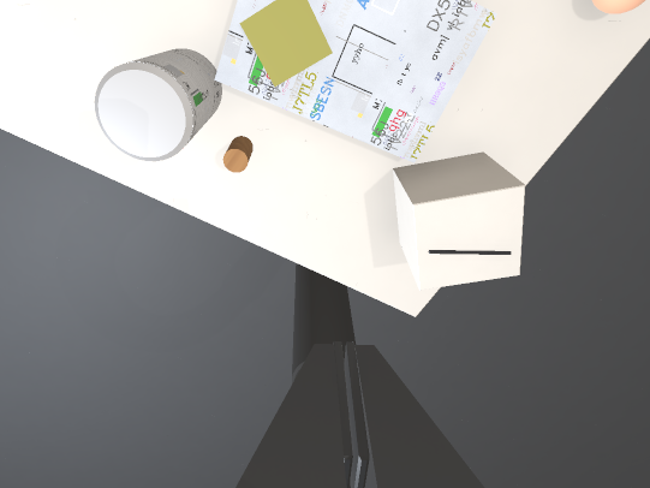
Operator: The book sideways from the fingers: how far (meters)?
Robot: 0.04 metres right
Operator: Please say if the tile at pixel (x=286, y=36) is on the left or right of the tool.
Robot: left
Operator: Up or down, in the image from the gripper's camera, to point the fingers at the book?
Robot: up
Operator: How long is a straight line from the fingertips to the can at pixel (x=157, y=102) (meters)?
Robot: 0.24 metres
